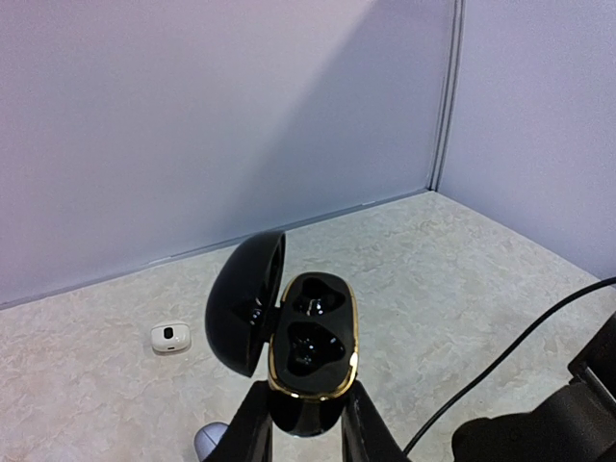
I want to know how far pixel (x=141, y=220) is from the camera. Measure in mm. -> roughly 525 mm
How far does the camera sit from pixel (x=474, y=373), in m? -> roughly 0.363 m
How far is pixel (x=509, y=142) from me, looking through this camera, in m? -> roughly 0.735 m
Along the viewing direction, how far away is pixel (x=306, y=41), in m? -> roughly 0.552 m
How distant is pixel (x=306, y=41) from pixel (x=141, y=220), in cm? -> roughly 44.4 cm
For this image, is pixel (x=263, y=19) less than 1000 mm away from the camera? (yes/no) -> yes
